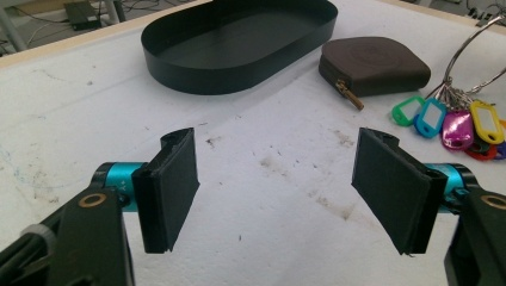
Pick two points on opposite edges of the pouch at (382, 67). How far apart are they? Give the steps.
Physical size ≈ 11.5 cm
Endpoints: (319, 67), (429, 67)
Apparent size = 429 - 319 = 110 px
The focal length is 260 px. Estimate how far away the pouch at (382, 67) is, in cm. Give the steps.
Depth = focal length · physical size / apparent size = 260 · 11.5 / 110 = 27.2 cm
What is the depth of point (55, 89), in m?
0.26
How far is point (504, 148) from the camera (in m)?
0.22
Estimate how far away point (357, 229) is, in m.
0.17
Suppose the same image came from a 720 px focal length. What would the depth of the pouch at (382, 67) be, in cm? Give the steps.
Depth = focal length · physical size / apparent size = 720 · 11.5 / 110 = 75.3 cm
